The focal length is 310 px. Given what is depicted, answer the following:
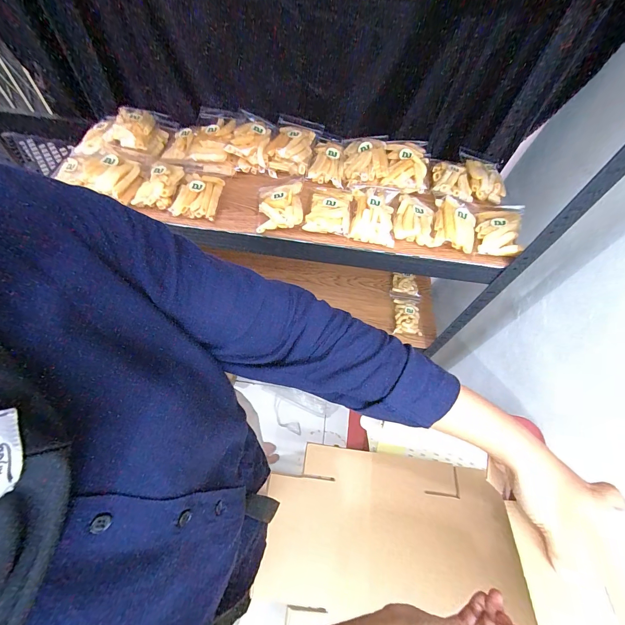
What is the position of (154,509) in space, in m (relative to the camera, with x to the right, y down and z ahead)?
(-0.098, 0.121, 0.188)

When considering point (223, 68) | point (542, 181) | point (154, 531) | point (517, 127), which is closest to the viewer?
point (154, 531)

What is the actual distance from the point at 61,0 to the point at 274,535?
1.002m

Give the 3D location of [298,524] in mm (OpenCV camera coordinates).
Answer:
(-22, 327, 475)

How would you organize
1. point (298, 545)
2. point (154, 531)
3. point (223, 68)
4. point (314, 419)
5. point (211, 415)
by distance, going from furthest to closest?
point (314, 419) > point (223, 68) > point (298, 545) > point (211, 415) > point (154, 531)

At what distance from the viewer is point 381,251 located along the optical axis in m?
0.566

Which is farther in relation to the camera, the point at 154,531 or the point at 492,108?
the point at 492,108

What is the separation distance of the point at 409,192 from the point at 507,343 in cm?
43.9

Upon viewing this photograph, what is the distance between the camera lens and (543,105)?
0.604 m

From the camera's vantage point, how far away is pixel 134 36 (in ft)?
1.918

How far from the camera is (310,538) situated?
46.7cm

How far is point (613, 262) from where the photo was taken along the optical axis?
0.512 metres

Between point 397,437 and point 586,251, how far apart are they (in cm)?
48.6

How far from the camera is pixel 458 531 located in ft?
1.622

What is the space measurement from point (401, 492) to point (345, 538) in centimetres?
11.9

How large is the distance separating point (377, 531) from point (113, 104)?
1.010 m

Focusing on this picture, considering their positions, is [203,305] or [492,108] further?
[492,108]

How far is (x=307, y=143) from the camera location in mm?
618

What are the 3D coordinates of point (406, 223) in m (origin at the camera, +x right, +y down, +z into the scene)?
(0.174, -0.165, 0.570)

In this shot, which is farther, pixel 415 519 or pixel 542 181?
pixel 542 181

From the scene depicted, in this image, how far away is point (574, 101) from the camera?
0.640 meters

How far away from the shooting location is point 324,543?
0.466 meters

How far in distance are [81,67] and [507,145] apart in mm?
936
